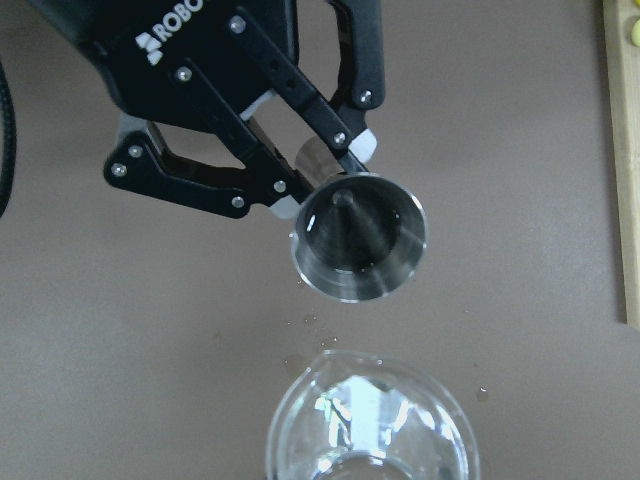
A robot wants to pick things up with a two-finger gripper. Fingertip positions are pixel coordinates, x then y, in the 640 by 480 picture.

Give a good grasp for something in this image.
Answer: [[281, 284], [421, 175]]

